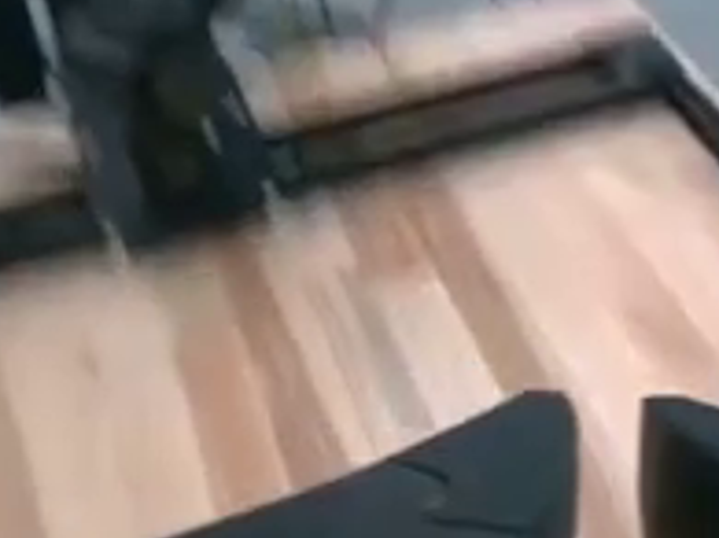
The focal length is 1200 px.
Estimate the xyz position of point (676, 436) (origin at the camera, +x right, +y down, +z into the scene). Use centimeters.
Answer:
(2.5, 1.3, 9.2)

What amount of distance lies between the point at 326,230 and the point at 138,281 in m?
0.128

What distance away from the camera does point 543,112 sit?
878 mm

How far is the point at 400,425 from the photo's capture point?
2.267 ft

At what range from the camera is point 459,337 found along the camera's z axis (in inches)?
29.04

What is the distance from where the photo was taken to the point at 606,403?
0.686 meters

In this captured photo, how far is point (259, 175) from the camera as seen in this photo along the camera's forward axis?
82.9cm

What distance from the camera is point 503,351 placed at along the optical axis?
72.3cm

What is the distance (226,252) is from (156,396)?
12.8 cm

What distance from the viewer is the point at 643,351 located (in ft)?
2.335

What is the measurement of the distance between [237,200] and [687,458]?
744mm

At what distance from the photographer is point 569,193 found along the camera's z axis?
0.829m

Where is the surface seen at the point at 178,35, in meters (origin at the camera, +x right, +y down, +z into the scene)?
(-0.110, -0.147, 0.758)

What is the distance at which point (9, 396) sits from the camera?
739 mm

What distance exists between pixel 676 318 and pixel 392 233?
0.201 metres

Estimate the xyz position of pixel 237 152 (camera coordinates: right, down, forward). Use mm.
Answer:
(-81, -80, 833)

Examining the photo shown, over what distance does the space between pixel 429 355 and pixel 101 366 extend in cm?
20.0

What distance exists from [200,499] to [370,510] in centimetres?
61.3
